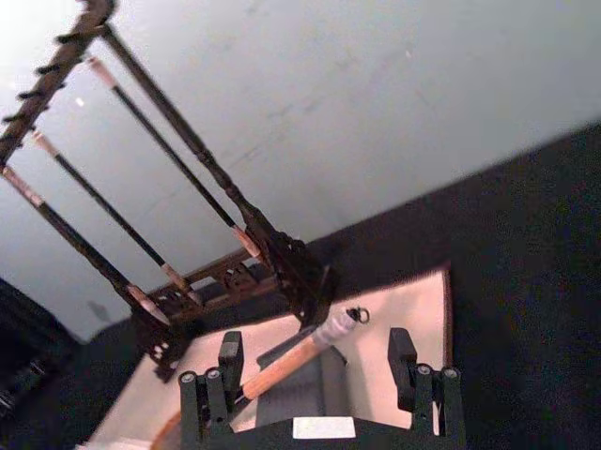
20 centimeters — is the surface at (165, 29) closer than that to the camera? Nope.
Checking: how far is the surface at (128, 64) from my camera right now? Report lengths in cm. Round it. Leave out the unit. 29
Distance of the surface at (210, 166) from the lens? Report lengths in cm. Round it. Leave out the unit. 33
